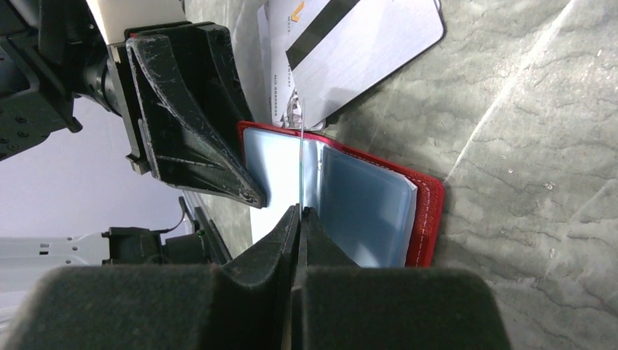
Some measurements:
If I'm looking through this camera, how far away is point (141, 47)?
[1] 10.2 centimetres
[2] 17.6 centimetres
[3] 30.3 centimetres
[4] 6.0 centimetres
2
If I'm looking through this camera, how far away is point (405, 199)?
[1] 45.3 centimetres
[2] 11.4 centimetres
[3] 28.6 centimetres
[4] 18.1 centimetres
2
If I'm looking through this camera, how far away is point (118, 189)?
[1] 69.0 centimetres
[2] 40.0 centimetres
1
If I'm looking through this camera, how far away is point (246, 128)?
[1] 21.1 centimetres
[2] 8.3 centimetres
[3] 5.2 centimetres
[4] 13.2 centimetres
1
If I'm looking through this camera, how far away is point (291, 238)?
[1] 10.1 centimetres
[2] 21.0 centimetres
1
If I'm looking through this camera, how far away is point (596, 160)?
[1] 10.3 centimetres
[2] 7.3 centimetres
2
